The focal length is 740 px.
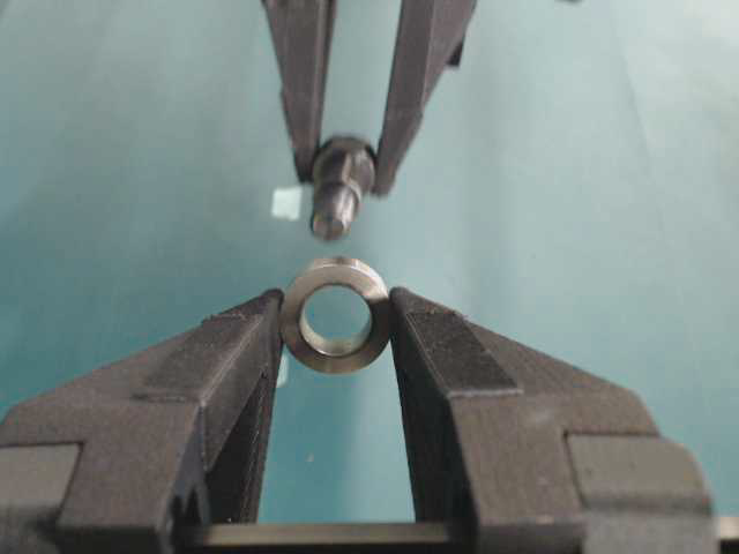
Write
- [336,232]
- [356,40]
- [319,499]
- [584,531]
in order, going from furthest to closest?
[356,40] > [319,499] > [336,232] > [584,531]

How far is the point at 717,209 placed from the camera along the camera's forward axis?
1.145 ft

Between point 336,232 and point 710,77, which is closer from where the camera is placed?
point 336,232

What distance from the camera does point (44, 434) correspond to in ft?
0.251

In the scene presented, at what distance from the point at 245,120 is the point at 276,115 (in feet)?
0.048

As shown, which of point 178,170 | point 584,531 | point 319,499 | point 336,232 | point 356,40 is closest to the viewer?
point 584,531

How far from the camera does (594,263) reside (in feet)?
1.031

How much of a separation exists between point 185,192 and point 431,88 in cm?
13.2

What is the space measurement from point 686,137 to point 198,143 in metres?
0.248

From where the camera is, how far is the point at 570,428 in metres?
0.077

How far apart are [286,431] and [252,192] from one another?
105mm

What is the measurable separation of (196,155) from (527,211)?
14.5 cm

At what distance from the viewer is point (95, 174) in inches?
11.40

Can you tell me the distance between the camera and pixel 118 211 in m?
0.281

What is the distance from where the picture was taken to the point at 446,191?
32.2 centimetres

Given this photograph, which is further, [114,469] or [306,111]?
[306,111]

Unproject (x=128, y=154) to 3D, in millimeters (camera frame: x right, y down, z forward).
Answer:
(-93, -48, 299)

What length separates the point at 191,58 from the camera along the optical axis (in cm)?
34.0

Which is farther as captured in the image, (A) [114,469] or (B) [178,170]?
(B) [178,170]

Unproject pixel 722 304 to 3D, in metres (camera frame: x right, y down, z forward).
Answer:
(0.157, 0.014, 0.314)

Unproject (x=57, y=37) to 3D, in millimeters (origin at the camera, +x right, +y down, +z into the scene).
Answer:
(-135, -106, 331)

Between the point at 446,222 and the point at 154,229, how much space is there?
0.392 ft

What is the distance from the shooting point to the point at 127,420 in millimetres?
79
